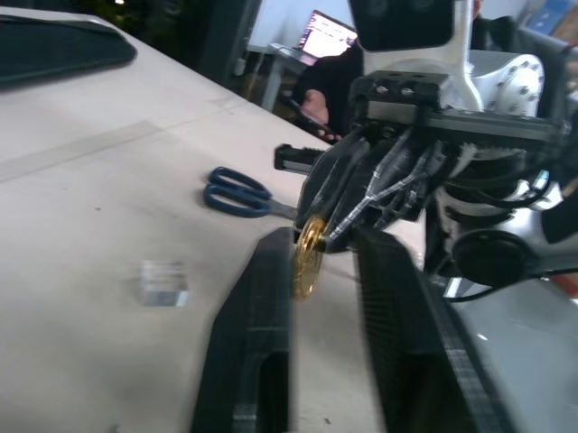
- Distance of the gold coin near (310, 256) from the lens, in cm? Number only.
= 9.2
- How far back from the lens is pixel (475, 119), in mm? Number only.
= 127
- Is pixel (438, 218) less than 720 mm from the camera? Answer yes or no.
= Yes
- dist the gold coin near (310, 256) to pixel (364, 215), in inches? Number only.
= 0.9
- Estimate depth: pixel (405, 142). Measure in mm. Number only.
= 129
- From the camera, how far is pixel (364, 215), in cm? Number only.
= 10.3
